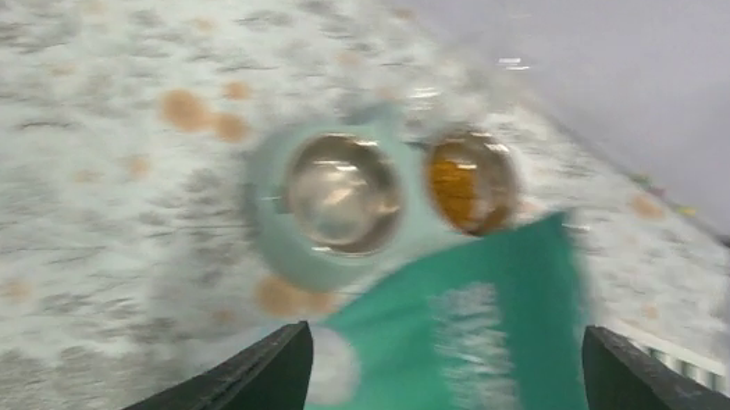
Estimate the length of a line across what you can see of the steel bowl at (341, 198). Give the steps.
Real span ≈ 10.8 cm
Edge pixels: (286, 187), (401, 200)
Span in pixels = √((401 - 286)² + (200 - 187)²) = 116 px
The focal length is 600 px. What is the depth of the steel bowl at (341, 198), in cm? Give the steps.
Distance = focal length × real span / span in pixels = 600 × 10.8 / 116 = 55.9 cm
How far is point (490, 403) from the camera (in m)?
0.259
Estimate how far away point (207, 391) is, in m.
0.097
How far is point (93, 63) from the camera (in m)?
0.488
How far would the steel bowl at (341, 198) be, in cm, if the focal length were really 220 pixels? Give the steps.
Distance = focal length × real span / span in pixels = 220 × 10.8 / 116 = 20.5 cm
